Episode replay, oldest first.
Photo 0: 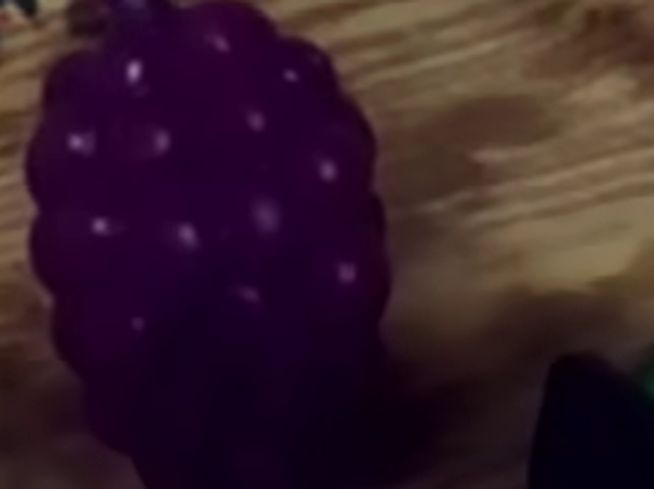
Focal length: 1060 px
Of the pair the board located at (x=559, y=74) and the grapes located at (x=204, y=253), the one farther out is the board.
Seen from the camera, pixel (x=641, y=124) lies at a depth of 8.8 in.
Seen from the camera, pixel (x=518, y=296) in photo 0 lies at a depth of 8.9 in.
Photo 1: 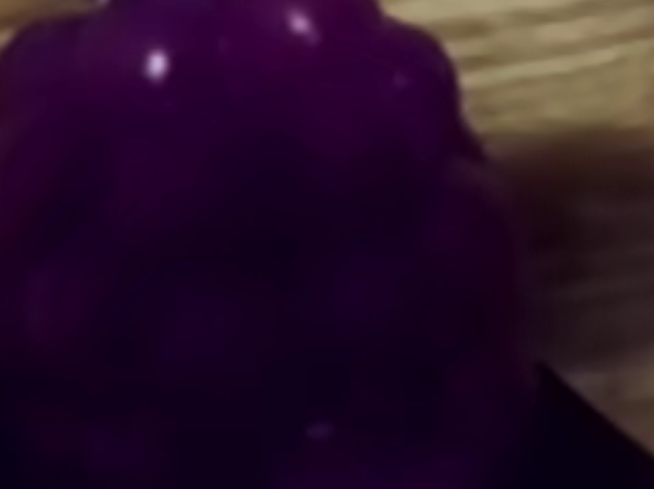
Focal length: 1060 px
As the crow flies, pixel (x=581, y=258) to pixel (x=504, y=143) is 0.9 in.
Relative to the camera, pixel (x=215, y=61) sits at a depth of 4.3 in.
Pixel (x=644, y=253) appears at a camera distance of 6.4 in.
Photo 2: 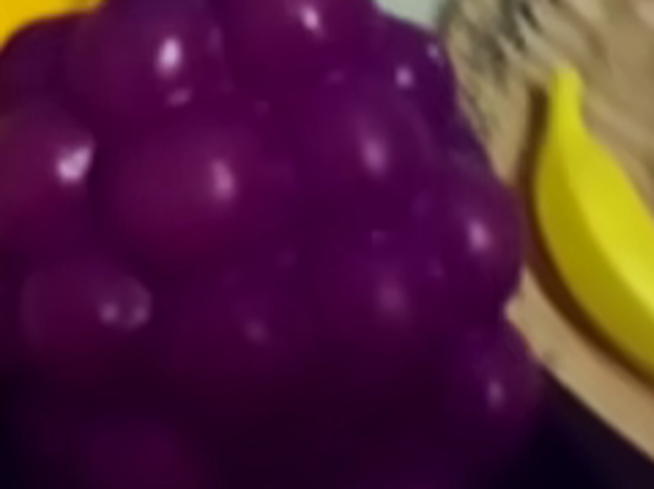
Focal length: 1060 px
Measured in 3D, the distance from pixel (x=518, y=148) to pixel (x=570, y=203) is 1.4 in.
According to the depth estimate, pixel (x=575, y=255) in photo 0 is 8.8 in from the camera.
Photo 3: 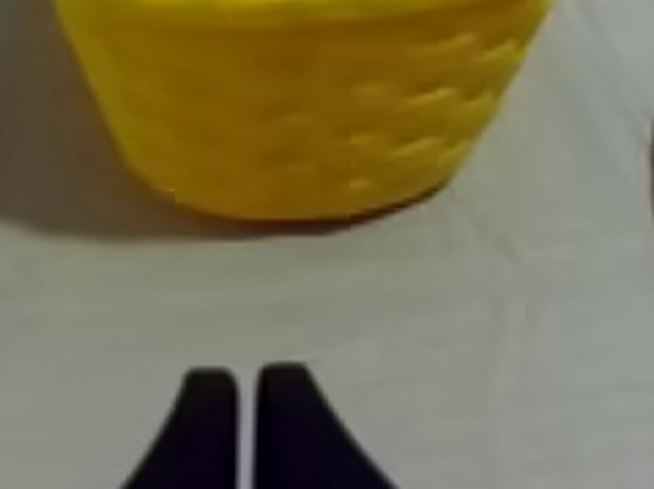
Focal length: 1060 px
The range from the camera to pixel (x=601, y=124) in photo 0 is 8.8 in.
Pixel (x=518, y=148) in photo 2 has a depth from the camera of 14.4 in.
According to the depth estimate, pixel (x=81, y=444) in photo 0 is 9.2 in from the camera.
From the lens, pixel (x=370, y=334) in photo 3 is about 14.3 in away.
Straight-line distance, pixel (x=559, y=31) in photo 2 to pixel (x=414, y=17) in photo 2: 2.1 in.
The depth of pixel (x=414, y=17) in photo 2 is 14.9 in.
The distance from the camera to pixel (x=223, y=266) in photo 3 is 15.0 in.
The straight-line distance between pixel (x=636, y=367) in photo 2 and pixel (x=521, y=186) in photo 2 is 3.0 in.
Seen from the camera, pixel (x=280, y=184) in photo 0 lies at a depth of 7.1 in.
